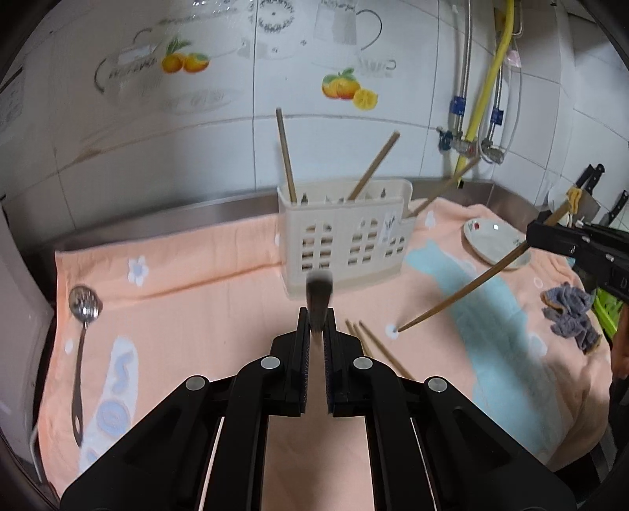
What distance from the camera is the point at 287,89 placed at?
279 millimetres

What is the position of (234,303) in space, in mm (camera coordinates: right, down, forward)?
(-114, 68, 316)

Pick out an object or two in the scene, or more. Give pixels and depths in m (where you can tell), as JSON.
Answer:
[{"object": "holder", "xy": [346, 244], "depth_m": 0.298}, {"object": "peach towel", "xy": [205, 291], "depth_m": 0.328}, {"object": "chopstick", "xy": [319, 302]}]

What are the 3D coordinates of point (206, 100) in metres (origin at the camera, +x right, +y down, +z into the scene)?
(-0.146, -0.203, 0.247)

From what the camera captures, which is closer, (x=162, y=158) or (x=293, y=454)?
(x=293, y=454)

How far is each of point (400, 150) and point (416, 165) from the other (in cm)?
5.9

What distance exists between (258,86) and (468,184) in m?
0.51

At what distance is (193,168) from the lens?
0.973 ft

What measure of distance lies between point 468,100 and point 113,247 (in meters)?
0.73

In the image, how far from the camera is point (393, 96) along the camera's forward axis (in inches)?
13.12

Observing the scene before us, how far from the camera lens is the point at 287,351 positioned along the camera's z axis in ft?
0.30

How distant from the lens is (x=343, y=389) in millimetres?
70

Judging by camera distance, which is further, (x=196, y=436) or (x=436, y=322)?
(x=436, y=322)

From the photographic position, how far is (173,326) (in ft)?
0.89

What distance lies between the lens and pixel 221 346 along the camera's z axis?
260 mm

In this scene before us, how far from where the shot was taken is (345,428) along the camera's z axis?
0.19 meters

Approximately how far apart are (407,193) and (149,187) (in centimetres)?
38.5

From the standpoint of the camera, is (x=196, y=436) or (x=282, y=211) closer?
(x=196, y=436)
